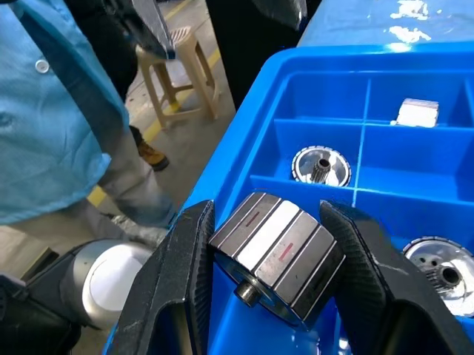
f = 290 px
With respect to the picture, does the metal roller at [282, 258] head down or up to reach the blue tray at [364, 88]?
up

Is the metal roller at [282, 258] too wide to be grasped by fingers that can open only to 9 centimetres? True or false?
False.

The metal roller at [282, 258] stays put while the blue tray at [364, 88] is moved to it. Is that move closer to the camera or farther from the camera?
closer

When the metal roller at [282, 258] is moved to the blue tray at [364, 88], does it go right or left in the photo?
right

